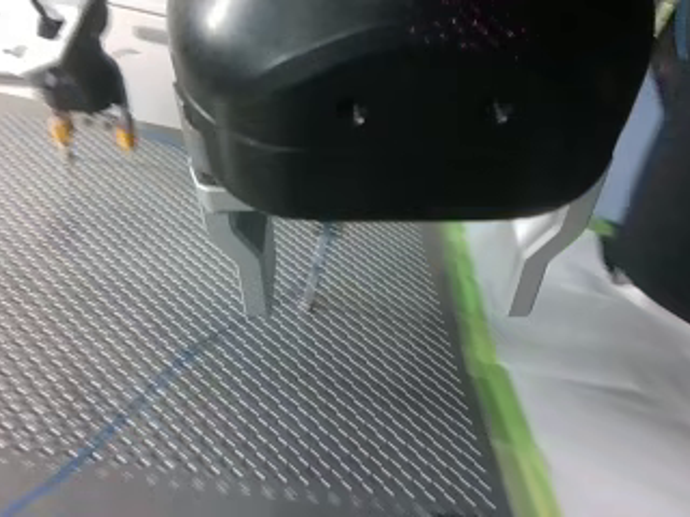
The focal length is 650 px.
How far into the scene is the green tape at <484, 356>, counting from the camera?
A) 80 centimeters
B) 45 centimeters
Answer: A)
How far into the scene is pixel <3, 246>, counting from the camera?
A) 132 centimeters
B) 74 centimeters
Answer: B)
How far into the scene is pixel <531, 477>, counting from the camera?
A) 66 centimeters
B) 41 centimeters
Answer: A)
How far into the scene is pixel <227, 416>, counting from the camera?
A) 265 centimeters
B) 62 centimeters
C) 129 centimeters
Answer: B)
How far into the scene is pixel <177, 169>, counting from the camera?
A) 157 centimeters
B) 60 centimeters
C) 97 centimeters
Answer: C)
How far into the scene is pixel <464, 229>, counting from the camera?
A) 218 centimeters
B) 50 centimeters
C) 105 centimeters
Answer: C)
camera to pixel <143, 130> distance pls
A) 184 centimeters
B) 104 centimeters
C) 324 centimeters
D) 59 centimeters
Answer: B)
